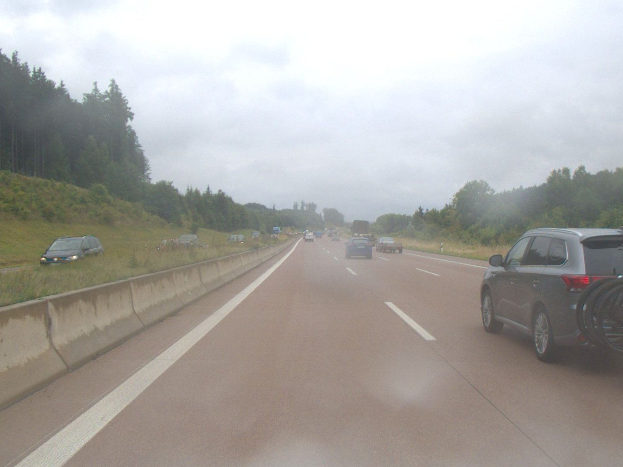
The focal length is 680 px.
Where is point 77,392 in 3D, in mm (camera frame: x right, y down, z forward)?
(-2277, 1477, 6688)

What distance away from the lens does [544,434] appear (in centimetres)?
547

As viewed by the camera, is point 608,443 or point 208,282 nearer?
point 608,443

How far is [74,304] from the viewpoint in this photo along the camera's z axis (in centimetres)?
843

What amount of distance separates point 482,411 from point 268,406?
1.90m

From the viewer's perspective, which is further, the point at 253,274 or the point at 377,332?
the point at 253,274

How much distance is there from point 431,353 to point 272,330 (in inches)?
128

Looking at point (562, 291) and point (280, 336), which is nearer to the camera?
point (562, 291)

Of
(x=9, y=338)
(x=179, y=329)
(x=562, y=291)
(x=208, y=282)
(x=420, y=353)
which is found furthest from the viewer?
(x=208, y=282)

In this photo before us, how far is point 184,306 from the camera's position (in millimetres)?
14458

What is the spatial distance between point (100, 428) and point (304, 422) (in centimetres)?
164

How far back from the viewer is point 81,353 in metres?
8.14

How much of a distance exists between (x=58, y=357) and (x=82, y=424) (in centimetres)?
215

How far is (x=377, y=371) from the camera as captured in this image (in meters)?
7.94

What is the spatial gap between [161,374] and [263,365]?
3.94ft

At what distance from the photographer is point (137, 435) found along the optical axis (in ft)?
17.5

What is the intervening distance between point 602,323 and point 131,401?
4.77 metres

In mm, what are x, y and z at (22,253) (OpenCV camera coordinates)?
(-26186, 1736, 62381)

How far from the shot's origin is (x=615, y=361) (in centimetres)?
661

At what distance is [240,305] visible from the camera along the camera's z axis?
609 inches

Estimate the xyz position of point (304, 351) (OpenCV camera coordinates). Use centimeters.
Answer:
(-9, 153, 926)

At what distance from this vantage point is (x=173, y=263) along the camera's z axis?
15261 mm

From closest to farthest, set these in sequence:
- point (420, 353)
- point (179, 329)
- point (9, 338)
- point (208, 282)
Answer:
point (9, 338) → point (420, 353) → point (179, 329) → point (208, 282)
